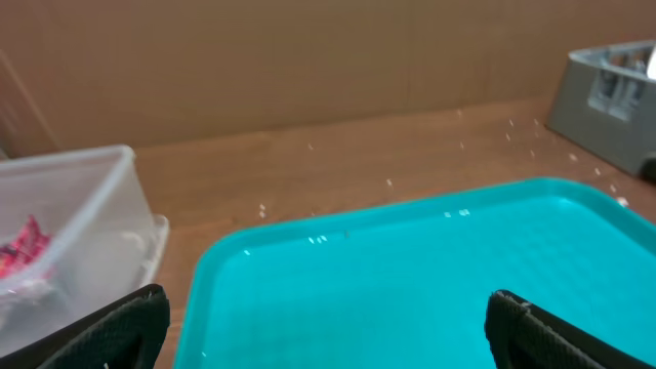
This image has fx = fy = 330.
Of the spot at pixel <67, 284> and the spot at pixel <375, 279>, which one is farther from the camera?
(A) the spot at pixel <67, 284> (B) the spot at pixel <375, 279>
(B) the spot at pixel <375, 279>

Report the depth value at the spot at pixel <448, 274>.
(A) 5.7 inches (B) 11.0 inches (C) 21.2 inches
(B) 11.0 inches

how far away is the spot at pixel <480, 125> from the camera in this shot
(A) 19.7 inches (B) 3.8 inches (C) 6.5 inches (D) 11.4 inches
(A) 19.7 inches

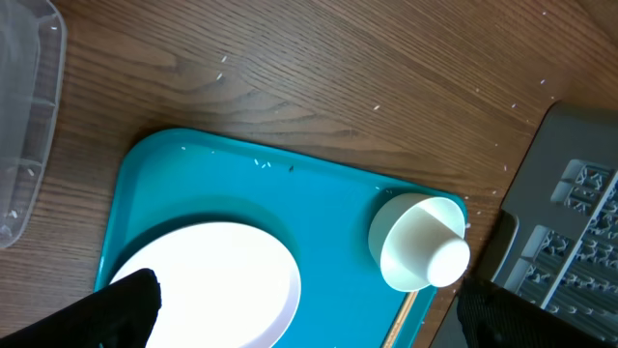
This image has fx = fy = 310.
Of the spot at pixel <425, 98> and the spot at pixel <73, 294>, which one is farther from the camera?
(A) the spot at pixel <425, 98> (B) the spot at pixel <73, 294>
(A) the spot at pixel <425, 98>

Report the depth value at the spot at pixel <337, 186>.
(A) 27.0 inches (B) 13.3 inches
(B) 13.3 inches

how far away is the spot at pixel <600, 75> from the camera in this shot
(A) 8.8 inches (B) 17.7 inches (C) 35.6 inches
(B) 17.7 inches

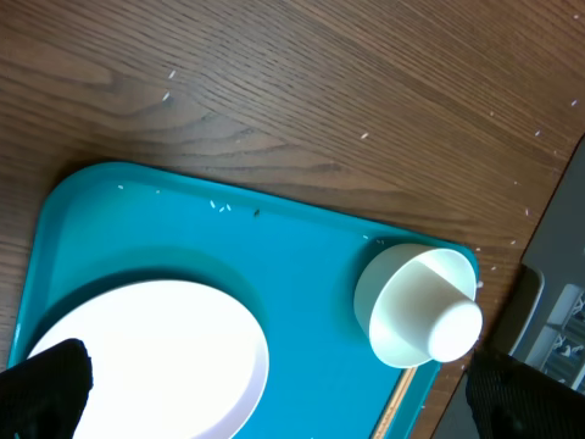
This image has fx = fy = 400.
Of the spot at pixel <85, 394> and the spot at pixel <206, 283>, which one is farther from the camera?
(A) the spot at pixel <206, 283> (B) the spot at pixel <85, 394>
(A) the spot at pixel <206, 283>

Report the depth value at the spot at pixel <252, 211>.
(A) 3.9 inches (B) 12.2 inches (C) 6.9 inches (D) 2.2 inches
(B) 12.2 inches

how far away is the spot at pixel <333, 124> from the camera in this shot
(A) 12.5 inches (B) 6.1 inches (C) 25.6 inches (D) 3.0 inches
(A) 12.5 inches

